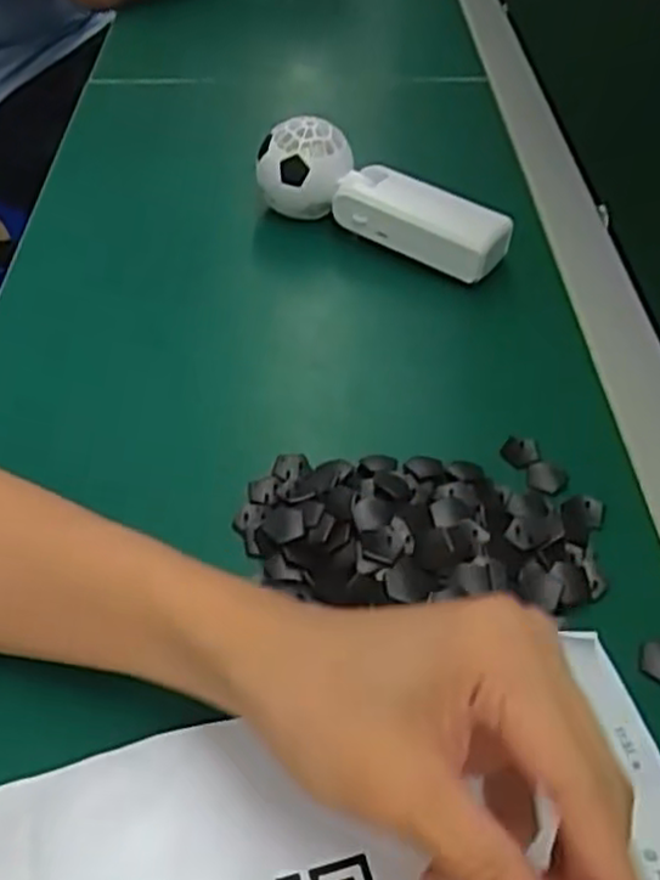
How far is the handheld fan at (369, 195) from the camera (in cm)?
52.2
